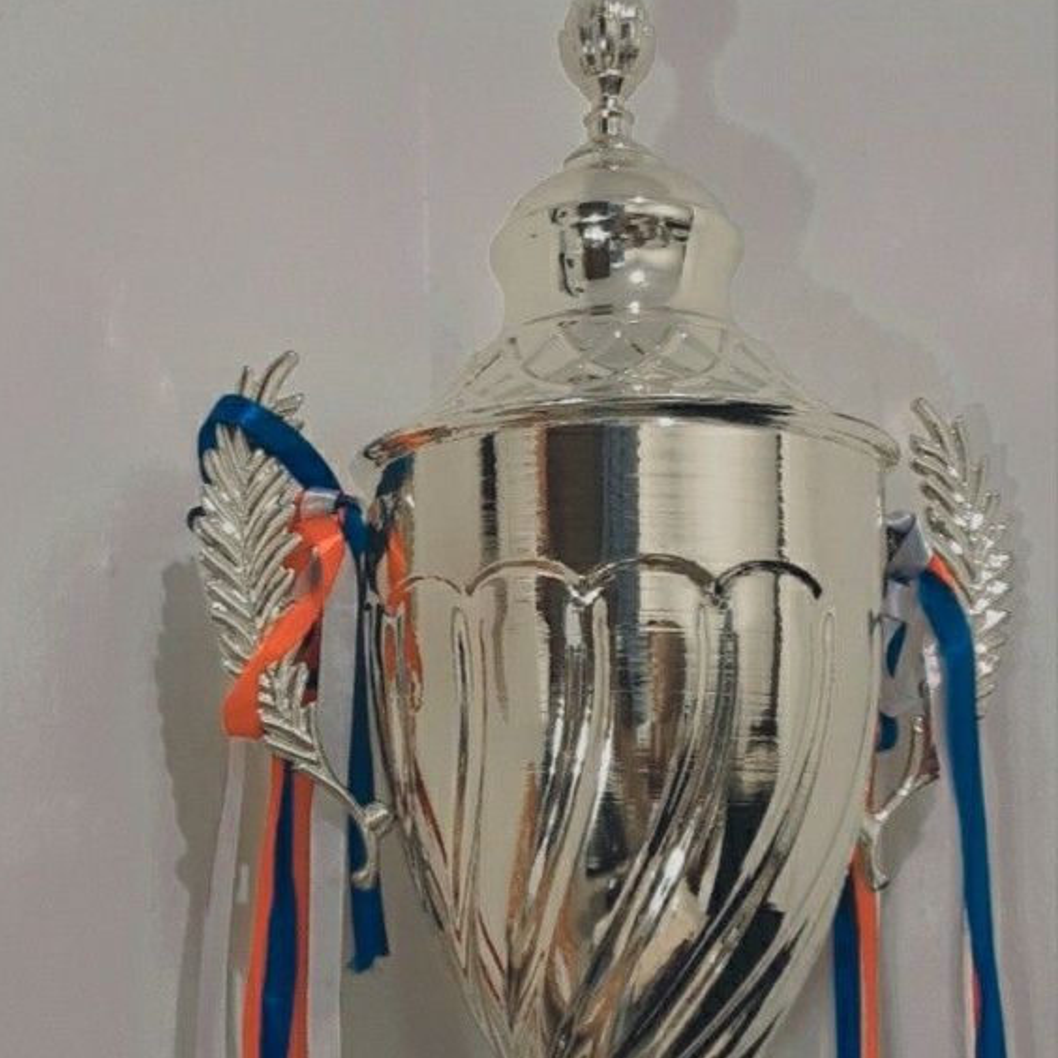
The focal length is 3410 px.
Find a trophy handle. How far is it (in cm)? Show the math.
Position in the image: (269, 586)
Opposite edges: (242, 370), (359, 888)
Span in the image = √((359 - 242)² + (888 - 370)²) = 531 px
Physical span ≈ 17.3 cm
Depth = focal length × physical span / span in the image = 3410 × 17.3 / 531 = 111.1 cm
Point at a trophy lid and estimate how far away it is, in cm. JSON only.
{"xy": [619, 276], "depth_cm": 112.1}
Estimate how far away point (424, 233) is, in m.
1.325
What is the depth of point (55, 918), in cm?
109.6
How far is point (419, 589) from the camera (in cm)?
110.3
